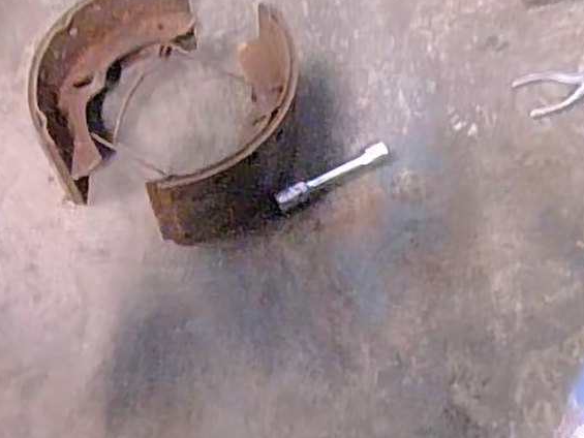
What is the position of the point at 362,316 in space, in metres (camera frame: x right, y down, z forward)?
(0.075, 0.106, 0.728)

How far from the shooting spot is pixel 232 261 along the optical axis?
756 millimetres

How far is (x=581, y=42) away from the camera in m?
0.919

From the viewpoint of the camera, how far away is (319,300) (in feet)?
2.417

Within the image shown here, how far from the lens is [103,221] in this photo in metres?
0.779

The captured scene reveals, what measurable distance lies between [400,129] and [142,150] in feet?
1.036

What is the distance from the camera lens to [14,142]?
32.69 inches

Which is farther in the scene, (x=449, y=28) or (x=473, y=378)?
(x=449, y=28)

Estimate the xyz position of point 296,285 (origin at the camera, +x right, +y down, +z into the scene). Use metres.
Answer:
(0.004, 0.074, 0.743)

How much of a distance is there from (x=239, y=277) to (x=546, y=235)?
352 millimetres

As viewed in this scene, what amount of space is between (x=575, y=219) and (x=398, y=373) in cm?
28.3

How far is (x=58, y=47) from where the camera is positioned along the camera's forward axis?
0.769 meters

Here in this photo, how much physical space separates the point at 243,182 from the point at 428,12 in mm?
400

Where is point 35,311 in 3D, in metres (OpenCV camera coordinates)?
(-0.274, 0.100, 0.726)

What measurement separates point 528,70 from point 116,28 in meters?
0.517

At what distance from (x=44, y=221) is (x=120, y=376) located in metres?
0.206

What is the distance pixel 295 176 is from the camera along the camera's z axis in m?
0.782

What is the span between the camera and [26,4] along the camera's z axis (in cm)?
94.6

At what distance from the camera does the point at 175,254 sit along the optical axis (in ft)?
2.507

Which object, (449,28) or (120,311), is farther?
(449,28)
